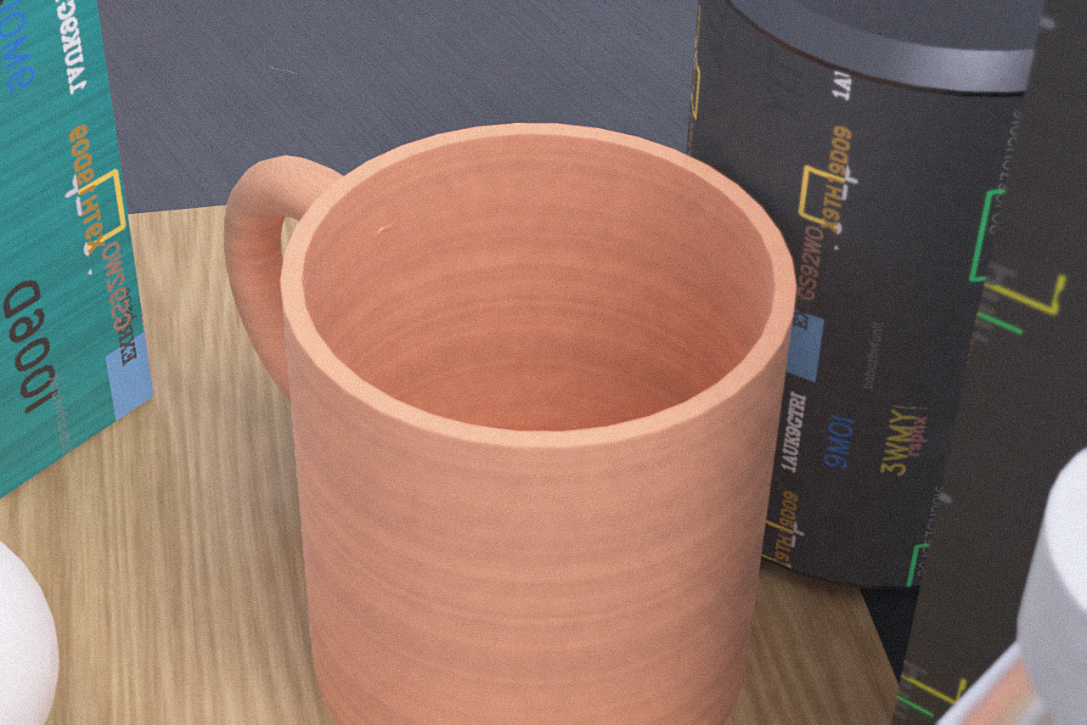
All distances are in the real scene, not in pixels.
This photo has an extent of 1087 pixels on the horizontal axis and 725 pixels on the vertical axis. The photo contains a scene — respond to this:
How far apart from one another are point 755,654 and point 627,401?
0.048 meters

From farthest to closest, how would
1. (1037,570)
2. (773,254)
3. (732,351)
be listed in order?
(732,351) > (773,254) > (1037,570)

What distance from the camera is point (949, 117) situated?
28.3cm

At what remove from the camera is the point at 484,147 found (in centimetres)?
31.6

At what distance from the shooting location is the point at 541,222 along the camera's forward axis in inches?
12.89

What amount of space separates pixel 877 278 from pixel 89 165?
13.5 centimetres

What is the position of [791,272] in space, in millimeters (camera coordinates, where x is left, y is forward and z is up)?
(-36, 291, 13)

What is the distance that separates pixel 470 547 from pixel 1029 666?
122 mm

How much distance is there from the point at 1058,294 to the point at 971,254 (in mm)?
80

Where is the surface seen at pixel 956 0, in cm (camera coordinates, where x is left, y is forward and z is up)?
(-5.9, 29.0, 5.2)

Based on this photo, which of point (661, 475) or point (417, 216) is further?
point (417, 216)

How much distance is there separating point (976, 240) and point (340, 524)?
0.334 feet

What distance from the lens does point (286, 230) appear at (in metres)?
0.425

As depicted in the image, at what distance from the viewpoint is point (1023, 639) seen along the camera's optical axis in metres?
0.167

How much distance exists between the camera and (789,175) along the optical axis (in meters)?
0.300

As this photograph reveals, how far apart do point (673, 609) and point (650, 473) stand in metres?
0.031

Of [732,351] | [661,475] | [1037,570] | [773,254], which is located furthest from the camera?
[732,351]

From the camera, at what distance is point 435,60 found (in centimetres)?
47.6

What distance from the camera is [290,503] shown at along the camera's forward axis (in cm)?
36.5

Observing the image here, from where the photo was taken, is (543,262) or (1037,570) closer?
(1037,570)

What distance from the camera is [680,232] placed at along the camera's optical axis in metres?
0.318

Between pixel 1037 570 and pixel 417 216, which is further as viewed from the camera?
pixel 417 216

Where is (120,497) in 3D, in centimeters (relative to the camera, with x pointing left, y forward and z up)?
(7.7, 36.6, -2.4)
